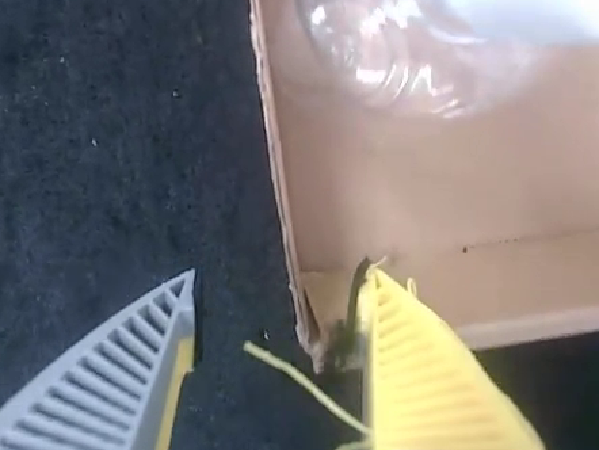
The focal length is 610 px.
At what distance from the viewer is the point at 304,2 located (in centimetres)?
16.4

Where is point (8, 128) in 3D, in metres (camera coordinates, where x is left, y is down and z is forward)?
(0.079, -0.026, 0.164)

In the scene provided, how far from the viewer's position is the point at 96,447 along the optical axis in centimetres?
8.4

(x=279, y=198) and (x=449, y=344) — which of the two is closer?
(x=449, y=344)

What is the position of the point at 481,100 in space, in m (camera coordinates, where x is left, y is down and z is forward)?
(-0.051, -0.035, 0.174)

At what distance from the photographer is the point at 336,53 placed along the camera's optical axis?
0.167 metres

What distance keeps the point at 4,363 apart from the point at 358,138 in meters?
0.120

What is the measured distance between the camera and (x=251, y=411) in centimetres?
18.4

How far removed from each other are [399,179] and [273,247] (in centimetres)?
4.1

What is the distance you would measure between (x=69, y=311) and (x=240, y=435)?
6.2 cm

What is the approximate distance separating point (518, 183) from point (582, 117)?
0.083 feet

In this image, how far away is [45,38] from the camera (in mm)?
161

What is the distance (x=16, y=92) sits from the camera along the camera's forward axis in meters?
0.163

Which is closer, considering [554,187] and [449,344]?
[449,344]

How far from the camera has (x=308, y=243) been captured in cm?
17.7

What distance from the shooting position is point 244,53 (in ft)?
0.545

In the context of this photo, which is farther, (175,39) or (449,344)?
(175,39)
